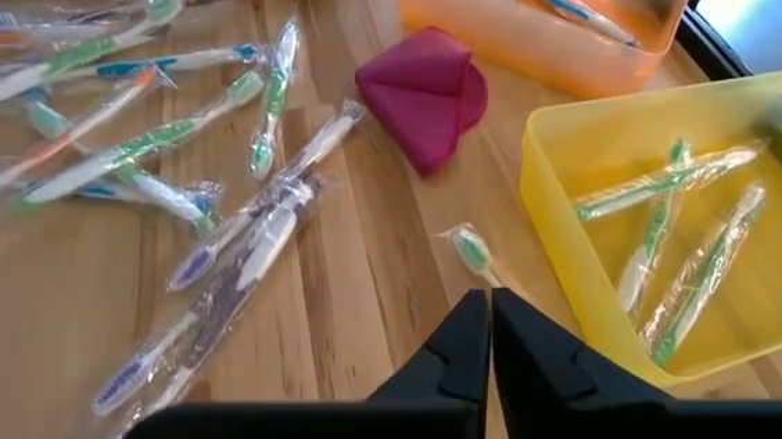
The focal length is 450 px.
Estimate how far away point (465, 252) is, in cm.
29.6
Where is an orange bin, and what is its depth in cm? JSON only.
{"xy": [513, 31], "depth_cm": 39.0}
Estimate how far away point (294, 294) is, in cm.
28.3
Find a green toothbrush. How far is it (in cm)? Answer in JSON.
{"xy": [113, 162], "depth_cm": 30.3}
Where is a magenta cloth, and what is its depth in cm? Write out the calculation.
Pixel: (420, 82)
Edges: (387, 127), (471, 64)
Apparent size = √((471 − 387)² + (127 − 64)²) = 105 px
Actual size ≈ 8.8 cm
Depth = focal length × actual size ÷ apparent size = 450 × 8.8 ÷ 105 = 37.7 cm
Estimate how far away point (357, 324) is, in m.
0.277
